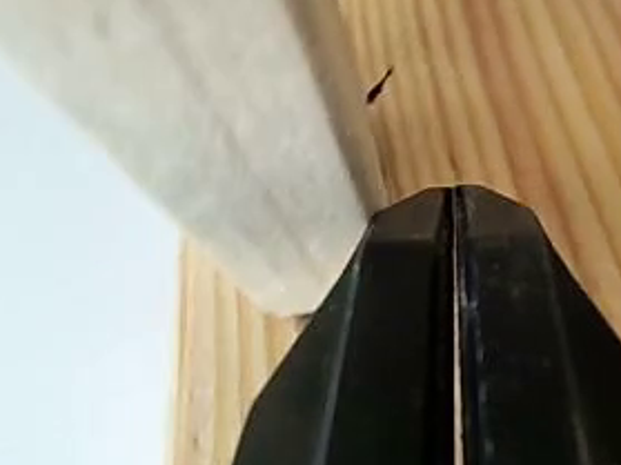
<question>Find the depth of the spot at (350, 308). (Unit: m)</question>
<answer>0.069 m.</answer>
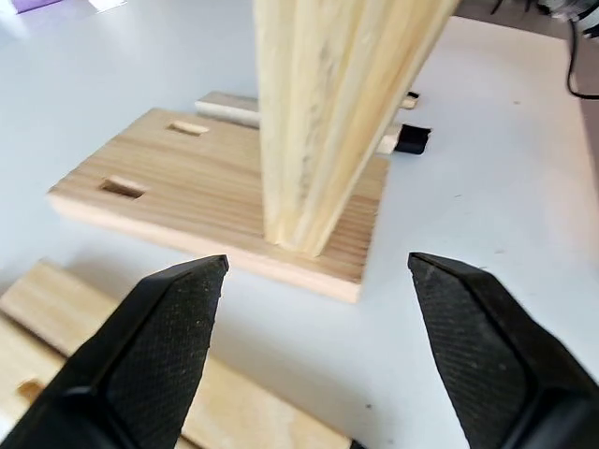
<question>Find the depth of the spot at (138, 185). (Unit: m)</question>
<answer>0.210 m.</answer>
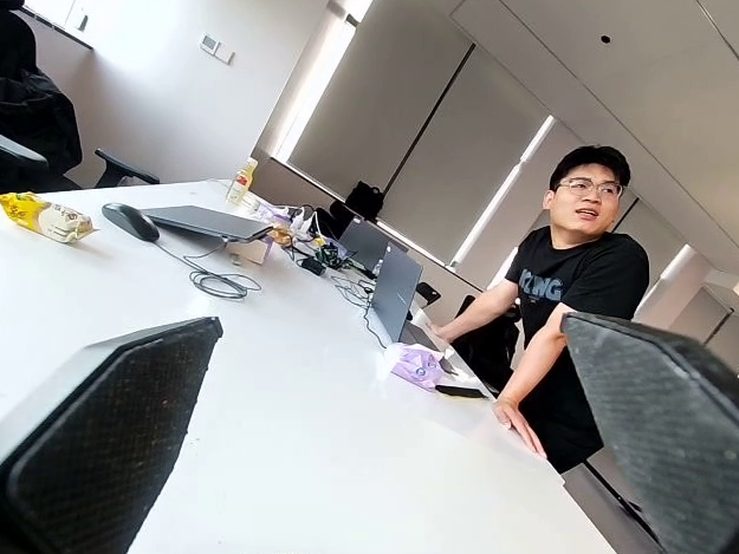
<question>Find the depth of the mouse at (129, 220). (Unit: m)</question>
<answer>0.682 m.</answer>
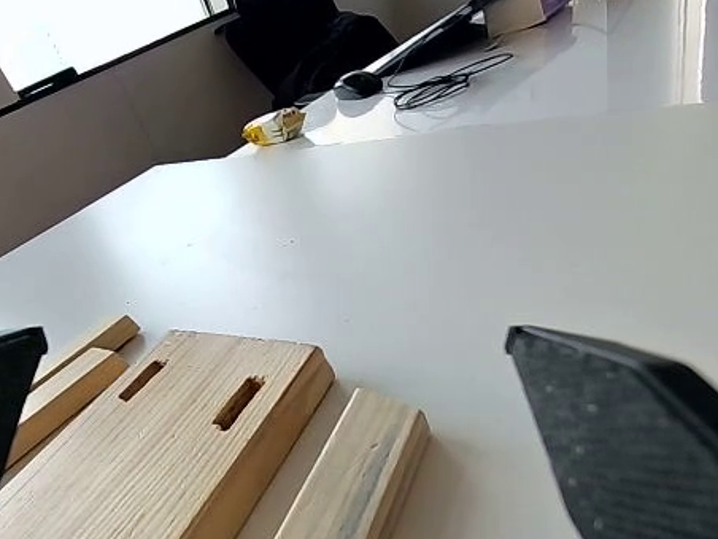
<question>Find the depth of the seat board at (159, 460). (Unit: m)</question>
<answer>0.221 m.</answer>
